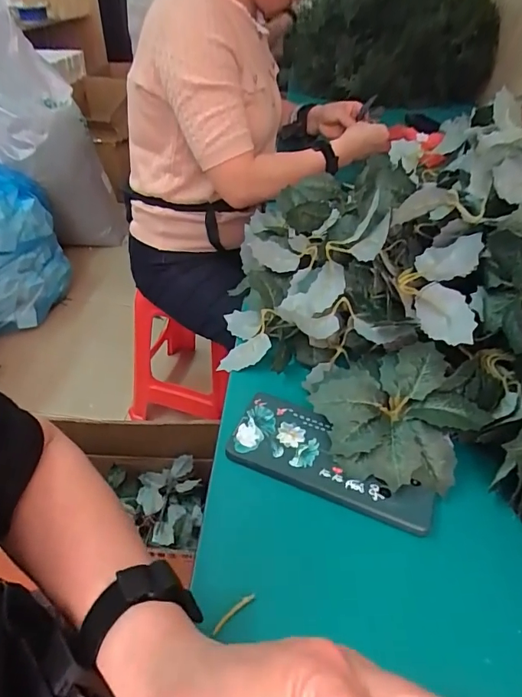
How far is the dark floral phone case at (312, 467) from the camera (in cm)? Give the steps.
Edge pixels: (238, 421), (435, 501)
True size ≈ 17.6 cm
Apparent size = sqrt((435 - 238)^2 + (501 - 421)^2) = 213 px
Focal length ≈ 450 px
Distance = focal length * true size / apparent size = 450 * 17.6 / 213 = 37.2 cm
